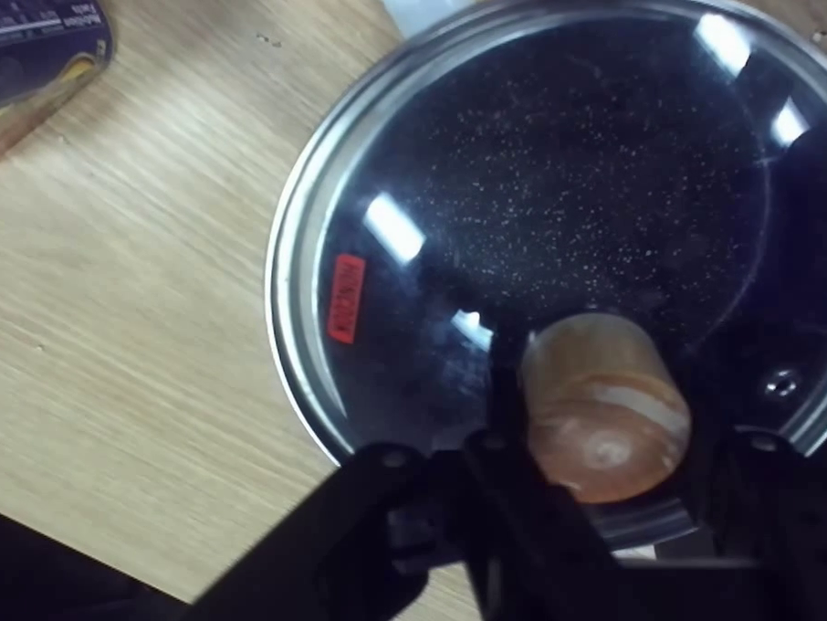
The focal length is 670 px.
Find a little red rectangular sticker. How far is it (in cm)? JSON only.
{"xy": [345, 299], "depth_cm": 17.9}
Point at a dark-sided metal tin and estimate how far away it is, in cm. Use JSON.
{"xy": [15, 68], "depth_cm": 18.1}
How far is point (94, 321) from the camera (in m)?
0.29
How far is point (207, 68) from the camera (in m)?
0.24
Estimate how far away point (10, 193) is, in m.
0.26
